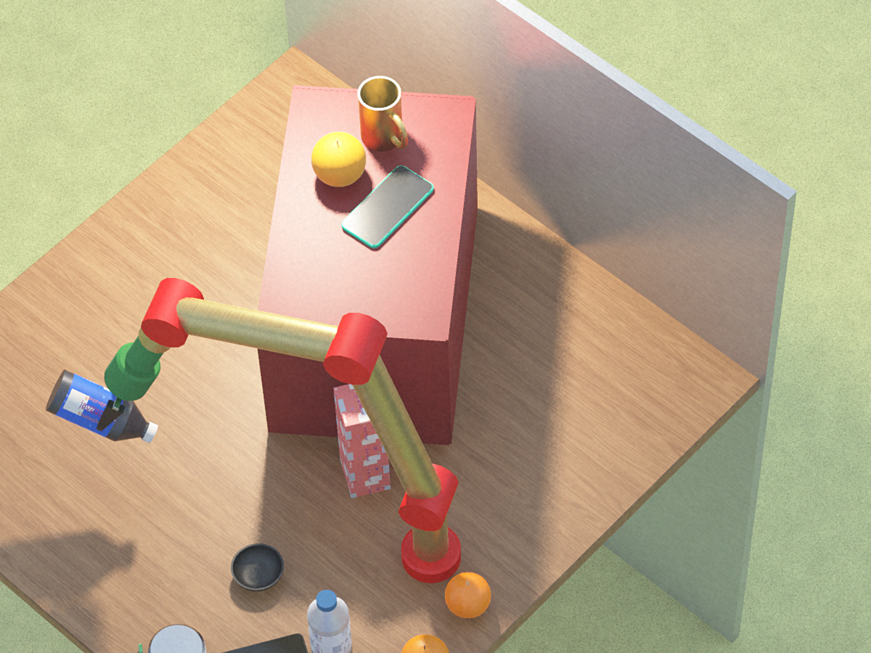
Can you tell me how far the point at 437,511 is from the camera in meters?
4.41

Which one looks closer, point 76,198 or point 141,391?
point 141,391

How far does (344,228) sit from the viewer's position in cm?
458.1

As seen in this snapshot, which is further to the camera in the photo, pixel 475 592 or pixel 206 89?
pixel 206 89

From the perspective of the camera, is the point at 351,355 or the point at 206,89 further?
the point at 206,89

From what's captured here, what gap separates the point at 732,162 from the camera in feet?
14.44

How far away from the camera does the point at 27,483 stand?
4691 mm

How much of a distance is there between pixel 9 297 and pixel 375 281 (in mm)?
697

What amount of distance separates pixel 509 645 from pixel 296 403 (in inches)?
40.09

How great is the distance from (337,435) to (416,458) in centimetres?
40.0

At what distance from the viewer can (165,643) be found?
448.9cm

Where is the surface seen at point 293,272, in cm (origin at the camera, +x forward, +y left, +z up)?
(454.6, 21.3, 8.1)

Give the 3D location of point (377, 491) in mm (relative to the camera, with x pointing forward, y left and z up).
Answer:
(4666, 89, -255)

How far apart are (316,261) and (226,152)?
551mm

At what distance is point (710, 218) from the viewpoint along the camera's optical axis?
4.55m

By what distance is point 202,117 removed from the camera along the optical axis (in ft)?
20.30

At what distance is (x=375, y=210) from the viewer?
4596 millimetres
